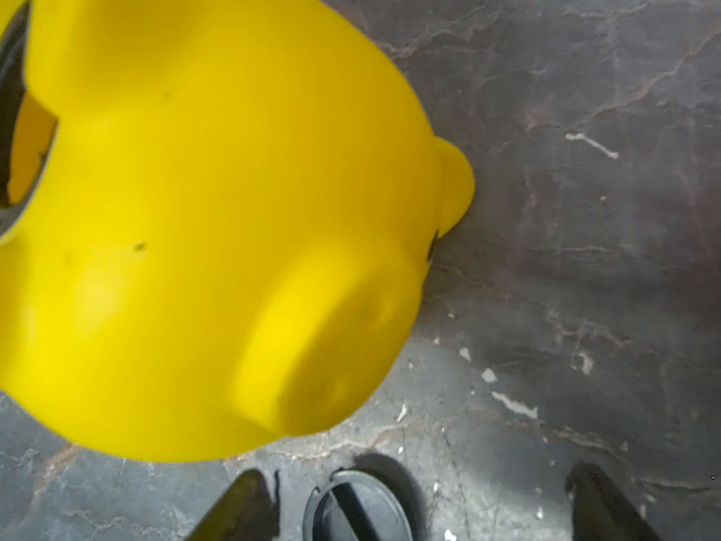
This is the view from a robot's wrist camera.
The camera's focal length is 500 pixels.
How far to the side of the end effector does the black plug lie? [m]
0.019 metres to the left
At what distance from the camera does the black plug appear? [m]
0.154 metres
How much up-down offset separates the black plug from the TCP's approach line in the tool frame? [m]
0.066 metres down
